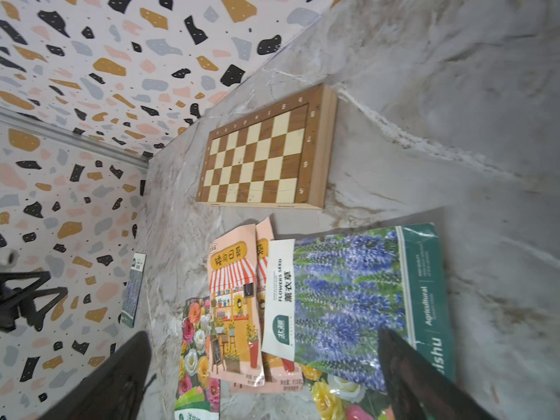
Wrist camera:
Q: Where along the depth axis is the surface at <295, 62>, counting from the camera?
A: roughly 0.332 metres
Q: camera to the surface at <251, 342> distance pls
A: roughly 0.273 metres
Q: Distance to the surface at <251, 50> exceeds distance to the surface at <316, 380> by how much?
A: roughly 0.183 metres
Q: Would you say the surface at <193, 154> or the surface at <114, 302> is farther from the camera?
A: the surface at <114, 302>
Q: Quick one: depth of the surface at <502, 282>?
A: roughly 0.153 metres
Q: Roughly how far is the surface at <316, 380> from the surface at <251, 342> in the actual scene?
A: roughly 0.086 metres
